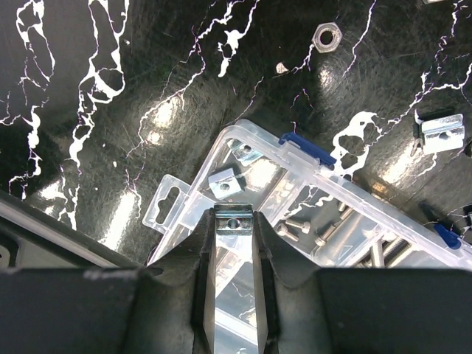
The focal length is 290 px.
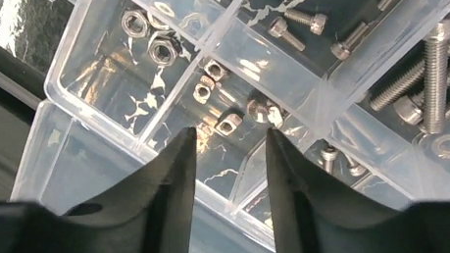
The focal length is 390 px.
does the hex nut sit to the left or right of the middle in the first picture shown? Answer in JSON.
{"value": "right"}
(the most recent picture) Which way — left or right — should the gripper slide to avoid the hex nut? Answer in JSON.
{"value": "right"}
